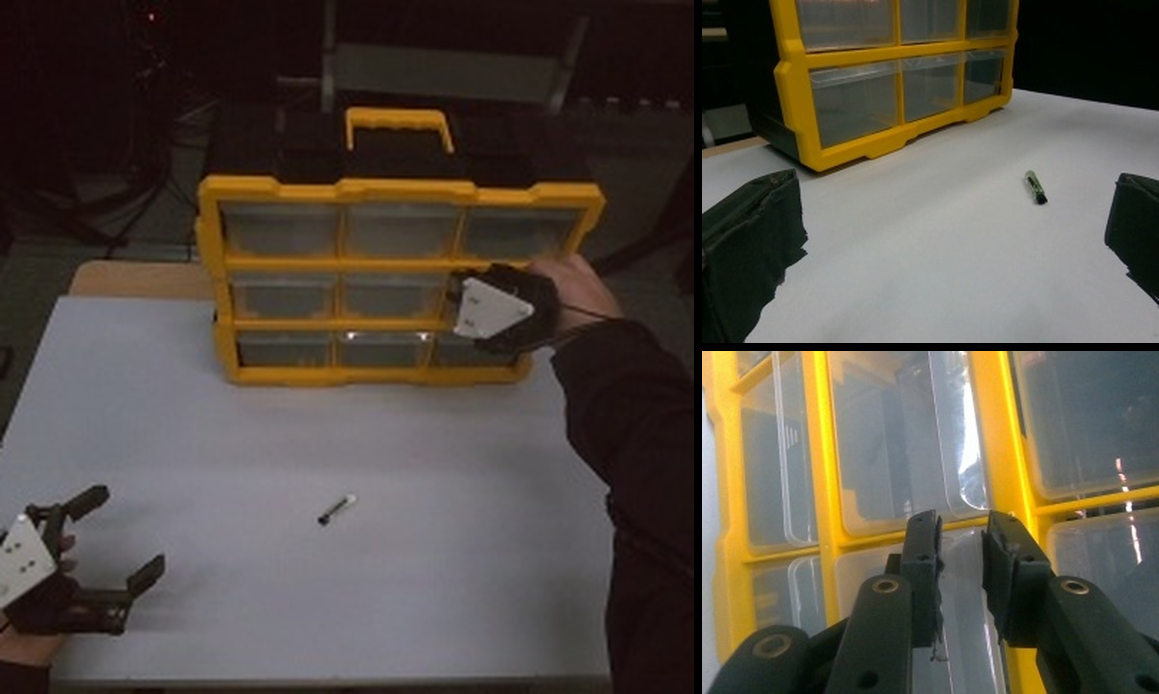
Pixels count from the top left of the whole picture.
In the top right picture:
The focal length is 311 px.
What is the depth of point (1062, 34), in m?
0.65
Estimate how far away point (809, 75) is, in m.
0.29
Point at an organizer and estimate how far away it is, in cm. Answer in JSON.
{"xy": [794, 92], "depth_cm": 27.6}
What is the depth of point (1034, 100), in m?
0.62
